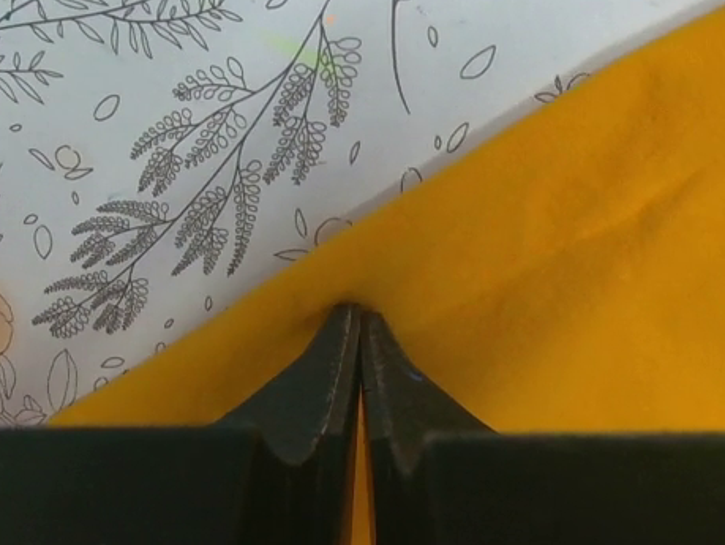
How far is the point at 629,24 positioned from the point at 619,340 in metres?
0.069

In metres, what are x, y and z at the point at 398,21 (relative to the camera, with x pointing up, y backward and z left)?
(0.053, -0.128, -0.008)

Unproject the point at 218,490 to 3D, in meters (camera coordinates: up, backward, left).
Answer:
(-0.011, -0.032, 0.007)

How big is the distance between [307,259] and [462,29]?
0.062 m

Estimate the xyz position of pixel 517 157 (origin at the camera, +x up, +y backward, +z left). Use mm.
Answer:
(25, -133, -33)

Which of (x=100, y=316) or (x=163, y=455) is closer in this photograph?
(x=163, y=455)

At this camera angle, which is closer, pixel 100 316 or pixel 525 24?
pixel 525 24

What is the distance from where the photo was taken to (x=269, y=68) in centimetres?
13.5

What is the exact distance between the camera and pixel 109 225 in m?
0.152

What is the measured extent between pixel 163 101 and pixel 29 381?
0.088m

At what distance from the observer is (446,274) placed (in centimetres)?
14.3

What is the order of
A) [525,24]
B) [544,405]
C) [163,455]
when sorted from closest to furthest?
[163,455] < [525,24] < [544,405]

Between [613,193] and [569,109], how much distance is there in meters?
0.021

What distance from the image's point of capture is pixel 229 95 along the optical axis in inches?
5.42

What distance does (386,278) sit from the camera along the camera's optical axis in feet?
0.475

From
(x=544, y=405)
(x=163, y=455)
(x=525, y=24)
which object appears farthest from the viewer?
(x=544, y=405)

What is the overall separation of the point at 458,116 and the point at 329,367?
0.210ft

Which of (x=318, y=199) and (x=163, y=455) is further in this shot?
(x=318, y=199)

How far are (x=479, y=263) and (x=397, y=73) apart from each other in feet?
0.151

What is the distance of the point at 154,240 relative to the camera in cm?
15.2

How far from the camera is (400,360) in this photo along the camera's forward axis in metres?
0.108

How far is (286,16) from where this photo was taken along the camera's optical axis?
0.130m

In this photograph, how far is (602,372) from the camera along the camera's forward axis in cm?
14.5
